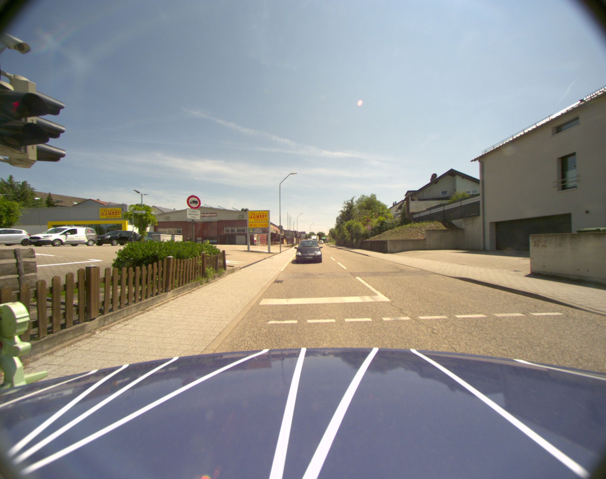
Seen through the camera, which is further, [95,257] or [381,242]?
[381,242]

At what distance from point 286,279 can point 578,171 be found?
1553 cm

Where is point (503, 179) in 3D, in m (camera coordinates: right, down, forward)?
(13.95, -4.33, 14.89)

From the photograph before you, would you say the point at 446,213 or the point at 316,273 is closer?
the point at 316,273

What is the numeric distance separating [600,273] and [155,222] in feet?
90.5

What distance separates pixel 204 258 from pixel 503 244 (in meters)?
19.8

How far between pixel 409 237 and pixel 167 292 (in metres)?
20.5

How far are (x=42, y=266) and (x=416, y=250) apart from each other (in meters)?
22.5

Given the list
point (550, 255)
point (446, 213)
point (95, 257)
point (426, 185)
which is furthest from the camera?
point (426, 185)

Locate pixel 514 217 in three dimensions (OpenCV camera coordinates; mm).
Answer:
(13942, -1598, 14100)

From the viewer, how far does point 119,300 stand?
12.5 feet

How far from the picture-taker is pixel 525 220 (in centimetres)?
1380

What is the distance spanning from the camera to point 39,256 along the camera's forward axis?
928cm

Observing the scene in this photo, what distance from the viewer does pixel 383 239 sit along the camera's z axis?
23652 mm

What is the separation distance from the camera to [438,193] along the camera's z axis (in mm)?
37449

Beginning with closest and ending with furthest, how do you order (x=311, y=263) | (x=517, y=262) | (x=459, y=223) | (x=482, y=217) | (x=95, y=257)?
(x=517, y=262)
(x=95, y=257)
(x=311, y=263)
(x=482, y=217)
(x=459, y=223)

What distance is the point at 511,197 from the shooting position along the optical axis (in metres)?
14.3

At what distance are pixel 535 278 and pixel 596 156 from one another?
866 cm

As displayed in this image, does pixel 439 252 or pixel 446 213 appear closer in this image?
pixel 439 252

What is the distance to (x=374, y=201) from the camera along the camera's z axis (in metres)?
55.4

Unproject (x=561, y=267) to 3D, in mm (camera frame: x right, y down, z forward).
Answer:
(7526, 740, 6231)

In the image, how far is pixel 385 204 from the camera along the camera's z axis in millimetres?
58460

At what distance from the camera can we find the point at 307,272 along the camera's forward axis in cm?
1101
